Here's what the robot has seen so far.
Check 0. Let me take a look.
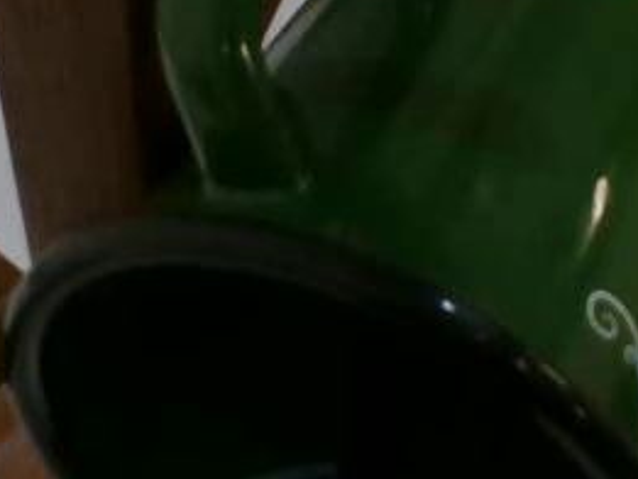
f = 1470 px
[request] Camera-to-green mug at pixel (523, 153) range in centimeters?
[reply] 16.9 centimetres.
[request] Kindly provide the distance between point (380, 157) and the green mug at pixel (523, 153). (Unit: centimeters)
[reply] 1.7 centimetres.
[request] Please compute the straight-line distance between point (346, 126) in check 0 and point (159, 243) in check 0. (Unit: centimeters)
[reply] 2.5 centimetres.
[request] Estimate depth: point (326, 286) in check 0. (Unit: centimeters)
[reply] 15.9 centimetres.
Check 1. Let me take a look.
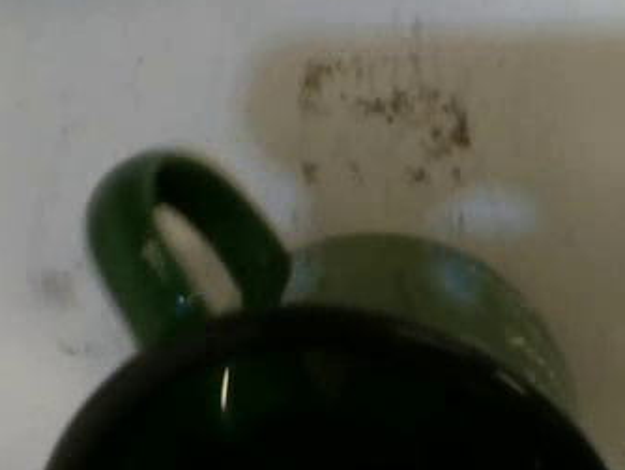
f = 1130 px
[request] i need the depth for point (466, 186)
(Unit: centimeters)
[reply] 22.4 centimetres.
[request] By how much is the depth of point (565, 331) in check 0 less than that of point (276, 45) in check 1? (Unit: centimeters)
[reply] 6.5 centimetres.
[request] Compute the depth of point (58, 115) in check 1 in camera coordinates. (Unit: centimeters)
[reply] 23.6 centimetres.
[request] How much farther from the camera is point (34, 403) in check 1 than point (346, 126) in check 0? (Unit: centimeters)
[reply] 8.1 centimetres.
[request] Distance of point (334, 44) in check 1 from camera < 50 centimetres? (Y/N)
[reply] Y.
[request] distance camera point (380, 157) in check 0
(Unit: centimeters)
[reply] 16.7 centimetres.
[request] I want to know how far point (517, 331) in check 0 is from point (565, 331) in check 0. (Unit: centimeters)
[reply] 0.6 centimetres.
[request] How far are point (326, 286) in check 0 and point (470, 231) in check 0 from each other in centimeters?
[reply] 1.7 centimetres.
